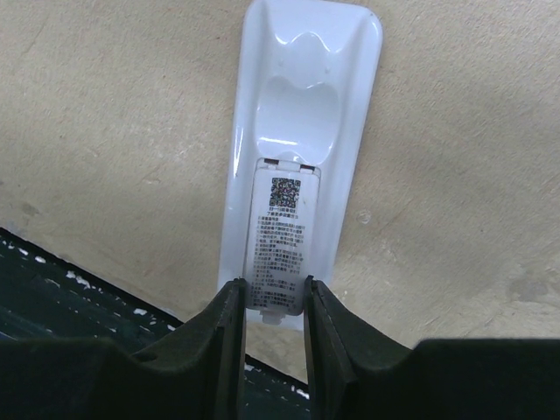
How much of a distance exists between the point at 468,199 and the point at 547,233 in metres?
0.037

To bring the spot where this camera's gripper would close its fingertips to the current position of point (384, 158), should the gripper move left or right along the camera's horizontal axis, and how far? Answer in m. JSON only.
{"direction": "right", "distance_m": 0.044}

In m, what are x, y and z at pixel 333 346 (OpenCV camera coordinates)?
(0.011, 0.028, 0.078)

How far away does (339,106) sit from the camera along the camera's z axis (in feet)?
0.434

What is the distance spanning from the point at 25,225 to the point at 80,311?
5.2cm

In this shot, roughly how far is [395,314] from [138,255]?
12.9cm

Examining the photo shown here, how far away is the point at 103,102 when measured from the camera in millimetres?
165

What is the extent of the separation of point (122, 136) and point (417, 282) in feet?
0.487

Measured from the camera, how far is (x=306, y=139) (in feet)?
0.450

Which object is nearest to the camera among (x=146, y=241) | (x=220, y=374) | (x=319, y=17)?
(x=220, y=374)

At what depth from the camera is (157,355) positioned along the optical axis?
0.234 feet

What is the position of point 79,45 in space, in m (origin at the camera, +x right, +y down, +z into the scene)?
(-0.084, -0.069, 0.158)

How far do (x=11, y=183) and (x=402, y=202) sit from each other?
18.5cm

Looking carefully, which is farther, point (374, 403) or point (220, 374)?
point (220, 374)

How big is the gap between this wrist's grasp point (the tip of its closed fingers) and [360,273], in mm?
47

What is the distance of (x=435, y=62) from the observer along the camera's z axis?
14.2cm

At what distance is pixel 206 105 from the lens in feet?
0.522

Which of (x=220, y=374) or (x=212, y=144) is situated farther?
(x=212, y=144)

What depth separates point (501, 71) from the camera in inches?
5.50

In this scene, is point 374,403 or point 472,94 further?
point 472,94

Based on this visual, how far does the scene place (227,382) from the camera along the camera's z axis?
8.7 centimetres

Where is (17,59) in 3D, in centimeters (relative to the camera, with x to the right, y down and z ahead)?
(-11.3, -6.5, 16.3)

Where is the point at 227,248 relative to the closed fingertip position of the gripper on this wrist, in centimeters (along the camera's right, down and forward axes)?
(-2.2, -1.1, 2.1)

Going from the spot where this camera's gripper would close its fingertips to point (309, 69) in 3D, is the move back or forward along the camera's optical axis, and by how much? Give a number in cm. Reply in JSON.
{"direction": "back", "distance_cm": 1.9}

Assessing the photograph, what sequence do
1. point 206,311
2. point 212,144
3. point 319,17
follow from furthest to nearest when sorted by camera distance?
point 212,144 → point 319,17 → point 206,311

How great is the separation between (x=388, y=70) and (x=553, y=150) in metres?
0.072

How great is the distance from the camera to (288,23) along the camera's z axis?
4.97 inches
